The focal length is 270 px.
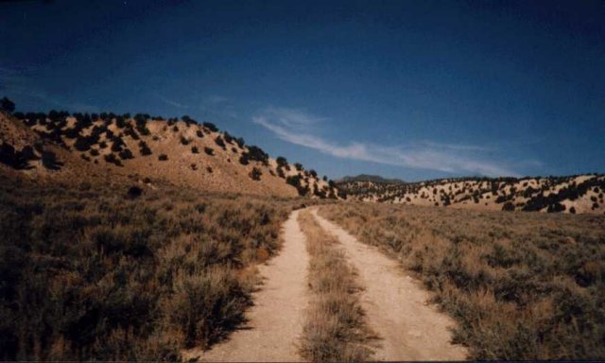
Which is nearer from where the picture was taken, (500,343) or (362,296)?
(500,343)

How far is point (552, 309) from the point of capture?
193 inches

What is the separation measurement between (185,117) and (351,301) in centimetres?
6699

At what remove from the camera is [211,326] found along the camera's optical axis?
172 inches

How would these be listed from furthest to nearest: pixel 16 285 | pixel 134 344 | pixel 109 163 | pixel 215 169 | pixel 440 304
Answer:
pixel 215 169 → pixel 109 163 → pixel 440 304 → pixel 16 285 → pixel 134 344

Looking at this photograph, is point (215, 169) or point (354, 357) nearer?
point (354, 357)

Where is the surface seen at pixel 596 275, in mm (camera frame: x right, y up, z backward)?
(8419, -2689, -7816)

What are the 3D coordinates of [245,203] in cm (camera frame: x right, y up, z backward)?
(-398, -155, -1902)

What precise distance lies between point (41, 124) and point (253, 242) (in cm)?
6045

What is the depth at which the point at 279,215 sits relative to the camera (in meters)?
20.5

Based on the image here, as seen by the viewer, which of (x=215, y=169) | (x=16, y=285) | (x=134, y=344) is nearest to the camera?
(x=134, y=344)

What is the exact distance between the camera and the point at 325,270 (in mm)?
7125

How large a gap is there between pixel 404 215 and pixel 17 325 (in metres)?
23.7

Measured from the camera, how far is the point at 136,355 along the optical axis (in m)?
3.27

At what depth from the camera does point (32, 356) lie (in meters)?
3.00

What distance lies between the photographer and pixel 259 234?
11.9 meters

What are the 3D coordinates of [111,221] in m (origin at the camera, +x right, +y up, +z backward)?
(-6.37, -1.34, -9.09)

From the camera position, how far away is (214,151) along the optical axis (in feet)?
185

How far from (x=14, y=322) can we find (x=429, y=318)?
21.0ft

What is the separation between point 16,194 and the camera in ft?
50.9

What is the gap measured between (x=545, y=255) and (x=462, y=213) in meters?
25.0

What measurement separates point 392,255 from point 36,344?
987 centimetres

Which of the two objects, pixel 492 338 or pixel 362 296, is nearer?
pixel 492 338
